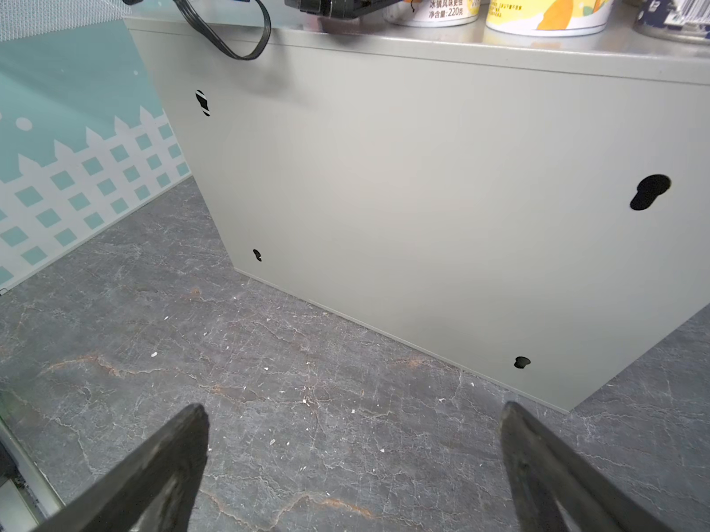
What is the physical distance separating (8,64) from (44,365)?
18.84 inches

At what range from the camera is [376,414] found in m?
0.379

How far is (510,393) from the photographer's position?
389 millimetres

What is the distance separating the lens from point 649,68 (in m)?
0.150

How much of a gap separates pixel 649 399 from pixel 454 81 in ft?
1.460

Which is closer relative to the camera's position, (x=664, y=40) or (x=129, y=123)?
(x=664, y=40)

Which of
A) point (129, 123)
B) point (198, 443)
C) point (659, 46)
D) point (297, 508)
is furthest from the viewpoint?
point (129, 123)

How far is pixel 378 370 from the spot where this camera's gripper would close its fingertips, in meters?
0.330

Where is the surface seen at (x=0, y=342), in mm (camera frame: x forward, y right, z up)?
(464, -551, -110)

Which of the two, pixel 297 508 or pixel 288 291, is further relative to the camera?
pixel 288 291

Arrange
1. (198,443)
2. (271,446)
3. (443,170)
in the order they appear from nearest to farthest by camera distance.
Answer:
(198,443), (443,170), (271,446)

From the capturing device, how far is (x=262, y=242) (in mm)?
432

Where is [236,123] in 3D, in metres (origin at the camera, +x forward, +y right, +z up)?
(0.304, -0.123, 0.139)

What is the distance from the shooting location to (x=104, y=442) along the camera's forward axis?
36.8 cm

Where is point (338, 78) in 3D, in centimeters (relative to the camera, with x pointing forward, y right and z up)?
(22.5, -1.3, 13.6)

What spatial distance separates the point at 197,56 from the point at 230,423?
38.2cm

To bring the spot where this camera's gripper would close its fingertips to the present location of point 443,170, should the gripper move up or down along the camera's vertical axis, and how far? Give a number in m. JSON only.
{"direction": "up", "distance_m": 0.118}

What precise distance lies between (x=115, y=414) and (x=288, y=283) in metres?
0.268

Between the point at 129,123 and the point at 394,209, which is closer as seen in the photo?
the point at 394,209

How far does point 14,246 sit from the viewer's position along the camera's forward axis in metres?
0.579

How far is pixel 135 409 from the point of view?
391mm

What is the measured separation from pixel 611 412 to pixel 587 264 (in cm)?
25.5

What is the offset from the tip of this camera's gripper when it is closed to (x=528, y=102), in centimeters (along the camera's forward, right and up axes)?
(8.6, 10.9, 14.2)

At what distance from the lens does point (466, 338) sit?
362mm

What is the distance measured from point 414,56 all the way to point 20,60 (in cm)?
71.9

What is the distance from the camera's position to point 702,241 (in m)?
0.189

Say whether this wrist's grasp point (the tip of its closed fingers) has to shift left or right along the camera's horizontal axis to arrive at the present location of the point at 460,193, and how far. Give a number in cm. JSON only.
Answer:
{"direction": "right", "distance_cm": 8.8}
